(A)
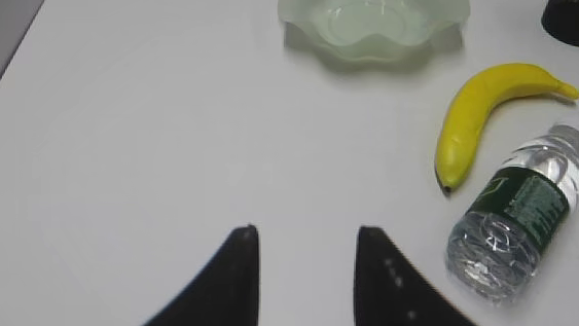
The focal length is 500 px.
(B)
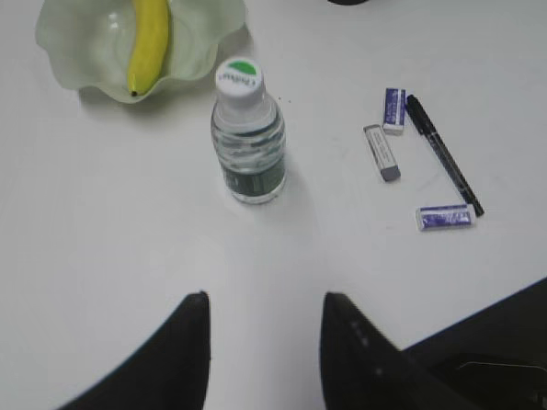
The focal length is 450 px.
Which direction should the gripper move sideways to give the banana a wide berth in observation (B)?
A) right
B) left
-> A)
